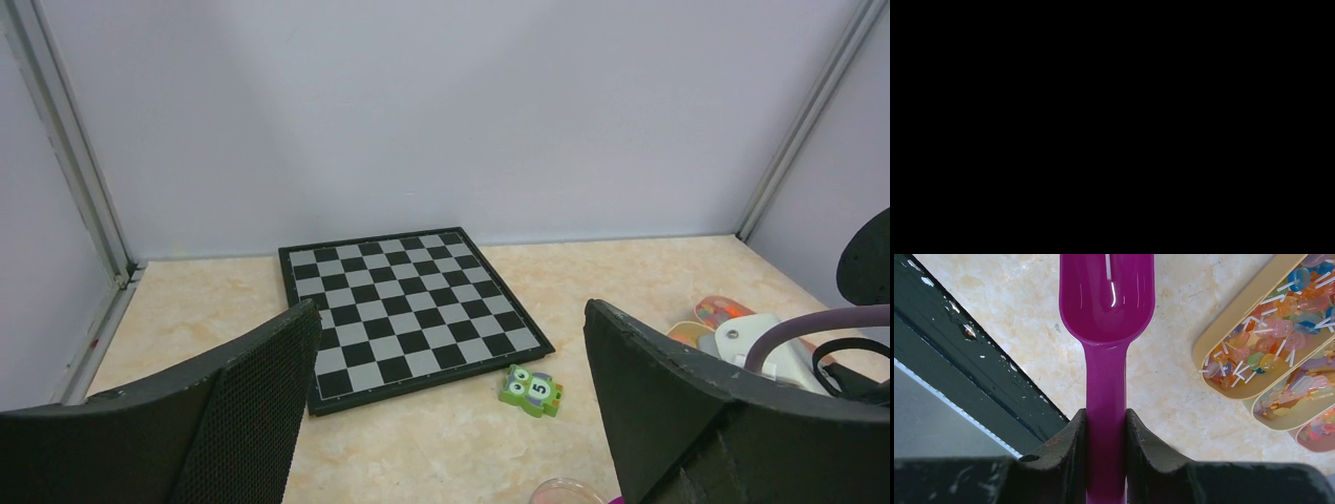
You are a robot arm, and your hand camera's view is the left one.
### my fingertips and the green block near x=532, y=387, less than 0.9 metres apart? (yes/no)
yes

